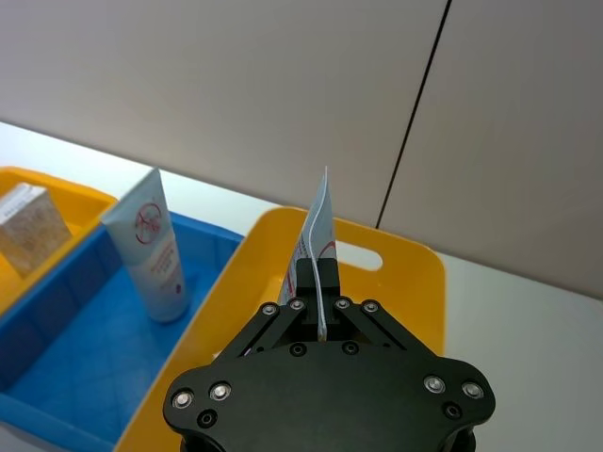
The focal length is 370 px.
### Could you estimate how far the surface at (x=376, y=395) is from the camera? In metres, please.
0.103 m

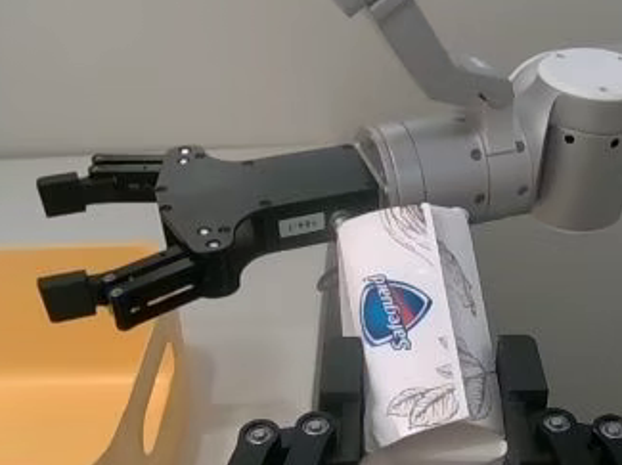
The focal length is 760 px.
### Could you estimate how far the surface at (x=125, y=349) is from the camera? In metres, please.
0.572 m

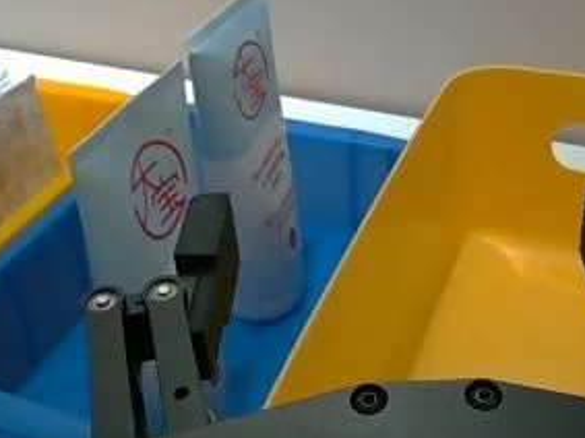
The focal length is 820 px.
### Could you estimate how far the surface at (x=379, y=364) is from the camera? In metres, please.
0.373 m

